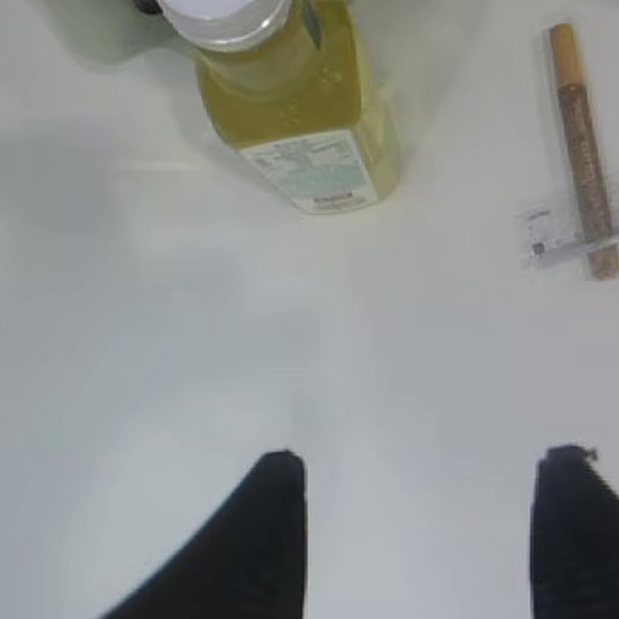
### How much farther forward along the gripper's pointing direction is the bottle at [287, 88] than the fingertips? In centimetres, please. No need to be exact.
Estimated 20 centimetres.

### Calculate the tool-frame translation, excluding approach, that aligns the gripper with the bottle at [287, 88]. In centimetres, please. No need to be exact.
Shift 4 centimetres to the left and 3 centimetres up.

